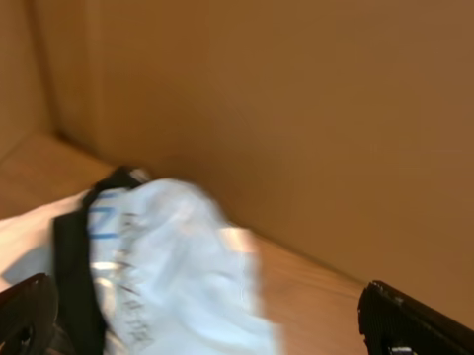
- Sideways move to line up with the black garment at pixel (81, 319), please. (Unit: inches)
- 4.8 inches to the left.
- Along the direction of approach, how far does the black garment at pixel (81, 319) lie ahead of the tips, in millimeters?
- 140 millimeters.
